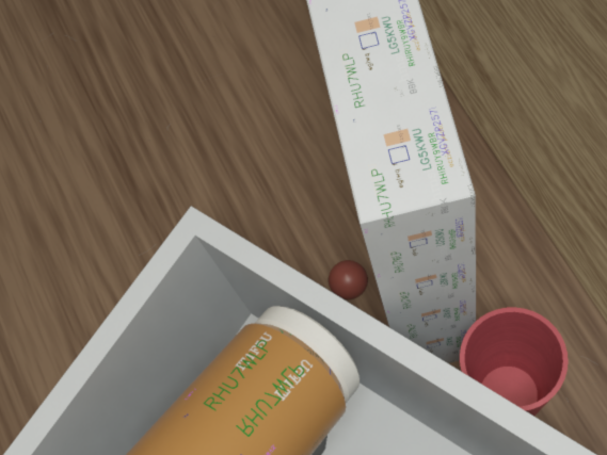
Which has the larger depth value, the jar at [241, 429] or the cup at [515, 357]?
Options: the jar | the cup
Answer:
the cup
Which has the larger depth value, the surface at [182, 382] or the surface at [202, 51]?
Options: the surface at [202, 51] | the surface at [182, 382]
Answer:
the surface at [202, 51]
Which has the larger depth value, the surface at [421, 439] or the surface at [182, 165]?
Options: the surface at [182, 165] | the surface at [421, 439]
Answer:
the surface at [182, 165]
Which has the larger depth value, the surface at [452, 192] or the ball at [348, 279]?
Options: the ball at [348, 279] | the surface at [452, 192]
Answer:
the ball at [348, 279]
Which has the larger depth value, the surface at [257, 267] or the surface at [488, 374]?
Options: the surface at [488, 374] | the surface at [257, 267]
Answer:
the surface at [488, 374]
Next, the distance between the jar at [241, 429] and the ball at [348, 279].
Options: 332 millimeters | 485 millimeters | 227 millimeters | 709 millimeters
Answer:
227 millimeters
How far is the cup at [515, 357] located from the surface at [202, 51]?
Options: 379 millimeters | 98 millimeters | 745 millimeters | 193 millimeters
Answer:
379 millimeters
